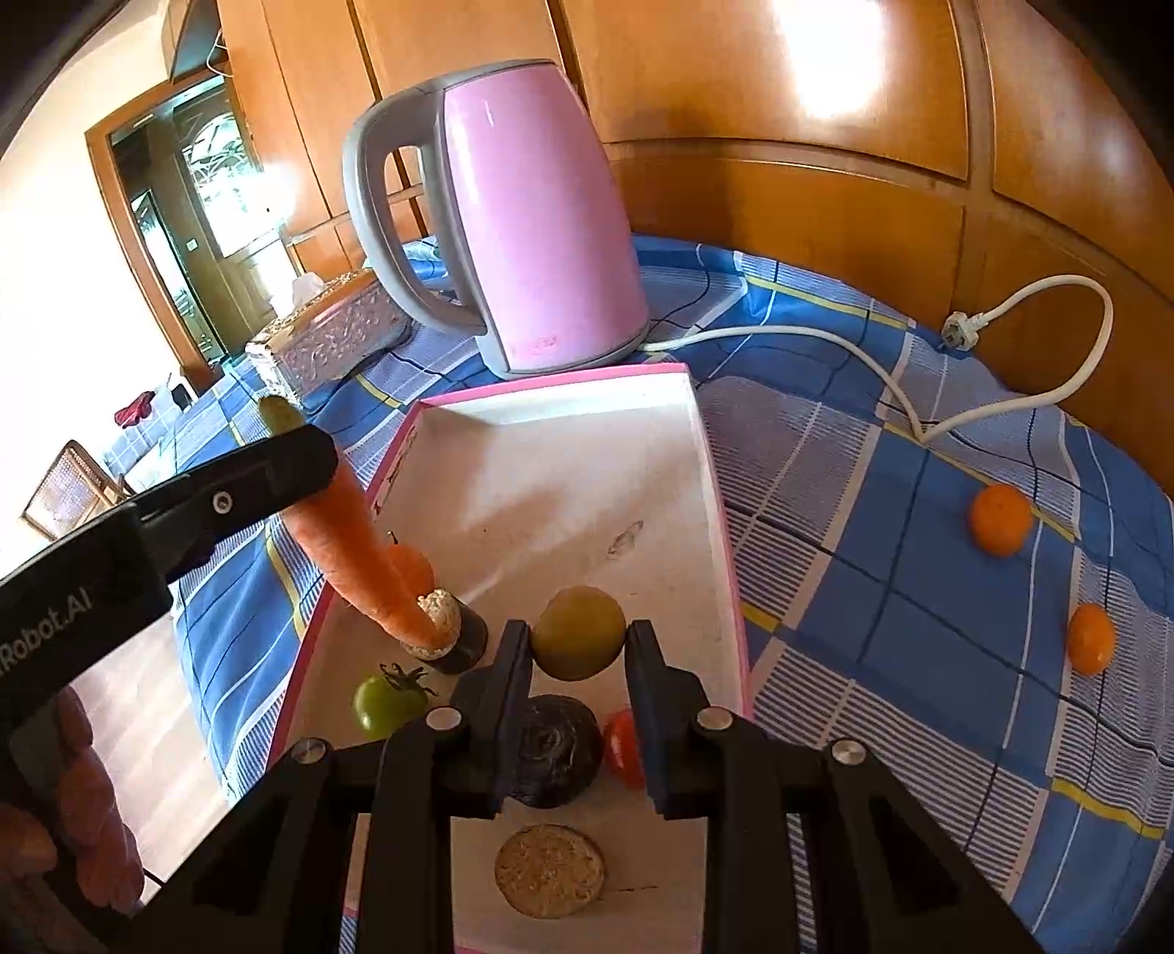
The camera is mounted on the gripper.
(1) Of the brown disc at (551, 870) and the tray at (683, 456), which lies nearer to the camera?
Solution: brown disc
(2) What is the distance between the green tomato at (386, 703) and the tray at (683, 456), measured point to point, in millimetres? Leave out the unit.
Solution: 192
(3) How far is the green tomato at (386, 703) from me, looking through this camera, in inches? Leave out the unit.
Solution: 6.0
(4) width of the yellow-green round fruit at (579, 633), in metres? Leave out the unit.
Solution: 0.022
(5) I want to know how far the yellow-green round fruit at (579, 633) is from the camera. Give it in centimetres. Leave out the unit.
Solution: 11.0
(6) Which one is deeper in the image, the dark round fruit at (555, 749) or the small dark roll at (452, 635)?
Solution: small dark roll
